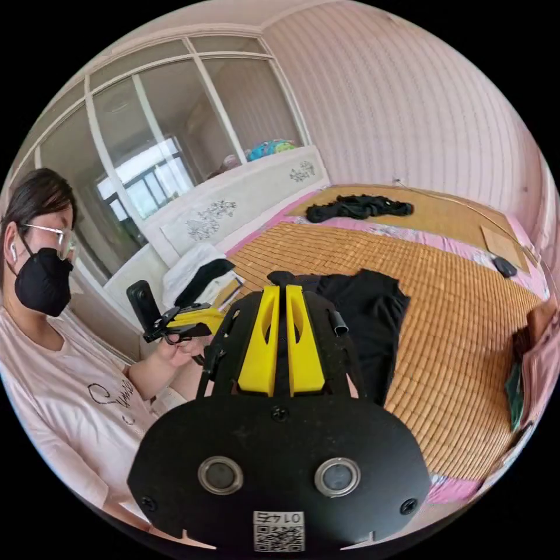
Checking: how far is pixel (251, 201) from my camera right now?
approximately 111.2 centimetres
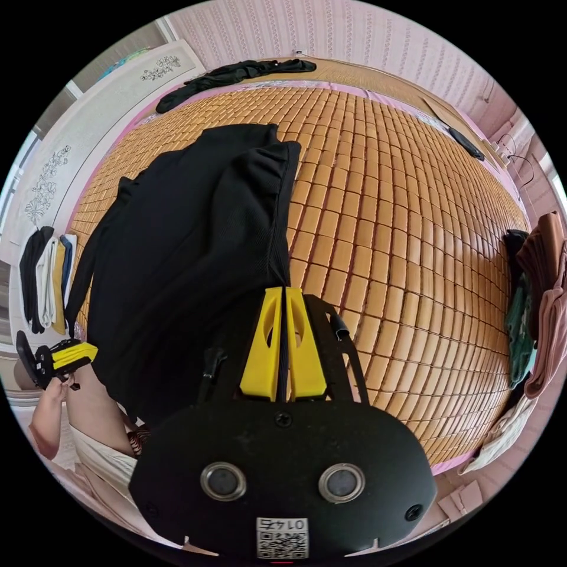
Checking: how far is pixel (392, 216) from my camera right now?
approximately 17.2 centimetres
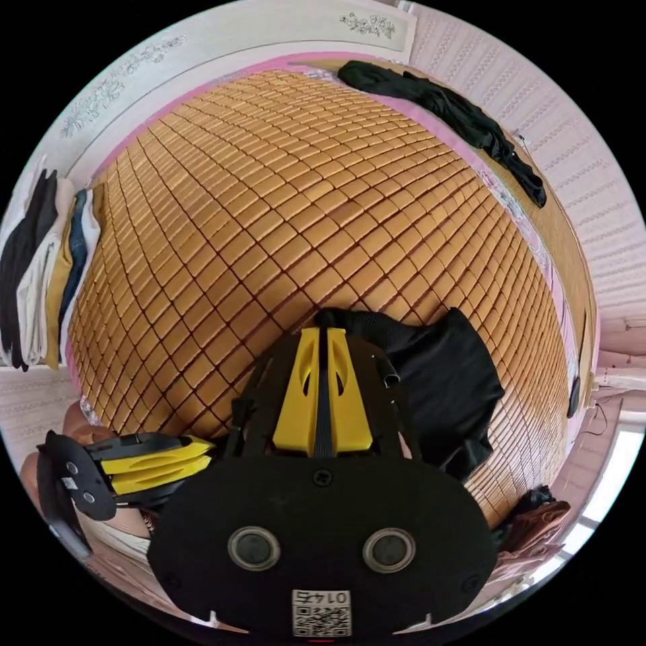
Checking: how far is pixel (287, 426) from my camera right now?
approximately 6.3 centimetres
